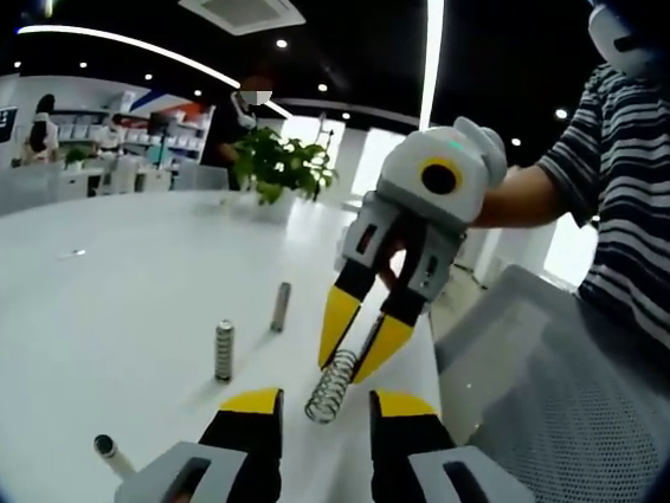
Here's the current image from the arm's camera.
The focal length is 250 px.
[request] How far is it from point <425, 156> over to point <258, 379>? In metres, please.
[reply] 0.215
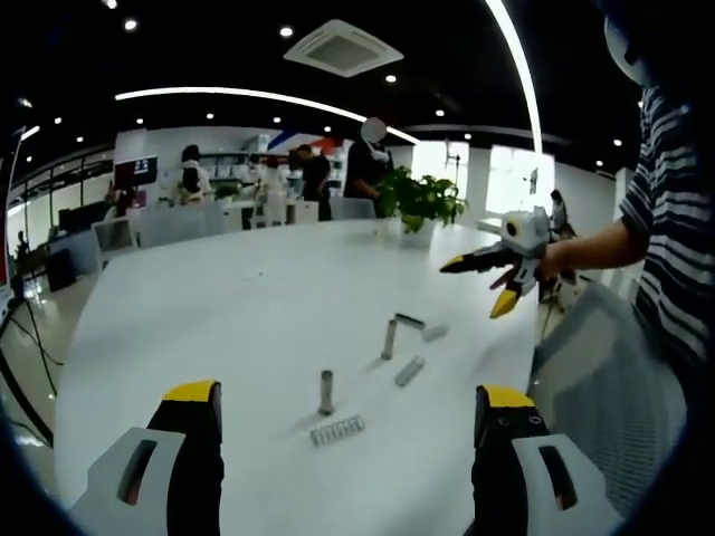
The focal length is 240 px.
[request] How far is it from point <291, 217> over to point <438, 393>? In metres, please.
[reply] 2.975
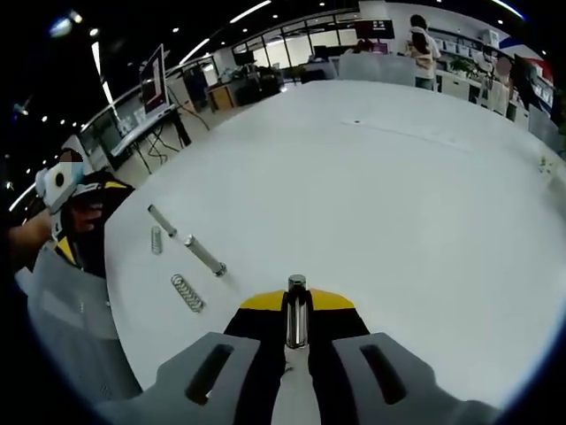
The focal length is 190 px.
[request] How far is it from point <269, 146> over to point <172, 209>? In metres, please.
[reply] 0.232
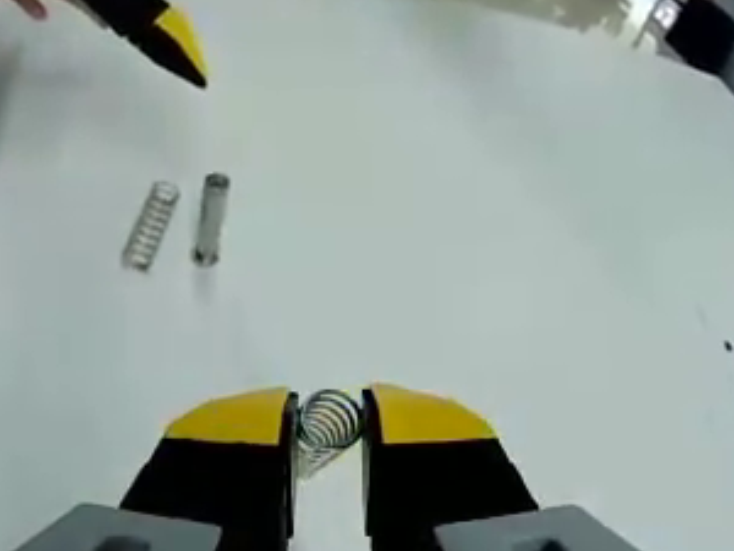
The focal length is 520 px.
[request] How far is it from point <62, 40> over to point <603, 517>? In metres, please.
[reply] 0.486
